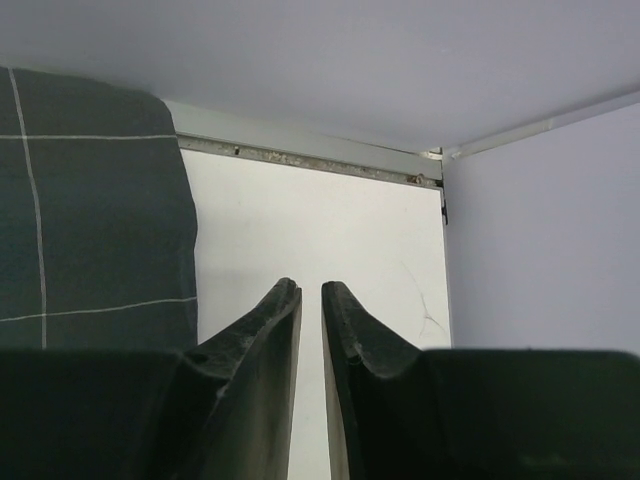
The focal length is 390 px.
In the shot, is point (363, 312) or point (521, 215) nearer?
point (363, 312)

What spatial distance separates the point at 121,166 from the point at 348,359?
0.193m

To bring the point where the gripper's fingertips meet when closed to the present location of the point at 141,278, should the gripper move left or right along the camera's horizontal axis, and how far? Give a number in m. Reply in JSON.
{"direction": "left", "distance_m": 0.095}

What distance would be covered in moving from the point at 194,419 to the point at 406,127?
34.2cm

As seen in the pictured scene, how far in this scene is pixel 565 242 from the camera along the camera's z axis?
0.343 m

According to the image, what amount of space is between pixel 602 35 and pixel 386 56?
12.2cm

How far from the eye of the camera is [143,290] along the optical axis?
21.5 centimetres

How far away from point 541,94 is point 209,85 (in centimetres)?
24.7

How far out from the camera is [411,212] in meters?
0.363

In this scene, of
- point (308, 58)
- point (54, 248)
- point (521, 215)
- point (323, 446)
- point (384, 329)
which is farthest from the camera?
point (521, 215)

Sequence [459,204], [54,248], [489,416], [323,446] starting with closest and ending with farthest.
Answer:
[489,416], [54,248], [323,446], [459,204]

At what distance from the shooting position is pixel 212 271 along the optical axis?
242 mm

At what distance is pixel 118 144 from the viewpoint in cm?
21.6

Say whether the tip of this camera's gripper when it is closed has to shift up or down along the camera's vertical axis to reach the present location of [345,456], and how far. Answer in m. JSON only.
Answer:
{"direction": "down", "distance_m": 0.020}

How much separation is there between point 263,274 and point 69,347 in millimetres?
115

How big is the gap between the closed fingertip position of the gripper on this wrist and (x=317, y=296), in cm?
14.0

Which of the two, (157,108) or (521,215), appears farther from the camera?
(521,215)

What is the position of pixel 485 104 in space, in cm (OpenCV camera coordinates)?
(13.2, -10.9, 31.2)

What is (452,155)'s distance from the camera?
16.84 inches

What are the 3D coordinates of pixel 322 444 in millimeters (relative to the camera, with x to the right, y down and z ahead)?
(2, 142, 276)

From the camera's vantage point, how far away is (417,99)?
0.949 ft

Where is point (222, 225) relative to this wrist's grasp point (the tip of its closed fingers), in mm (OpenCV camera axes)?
(-59, -29, 100)

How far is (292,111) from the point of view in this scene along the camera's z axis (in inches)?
11.11

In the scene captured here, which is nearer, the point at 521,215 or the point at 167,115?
the point at 167,115

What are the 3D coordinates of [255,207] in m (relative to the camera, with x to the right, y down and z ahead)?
(-0.043, -0.023, 0.265)

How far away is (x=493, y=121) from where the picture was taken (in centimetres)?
35.3

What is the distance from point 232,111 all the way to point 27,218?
14.0cm
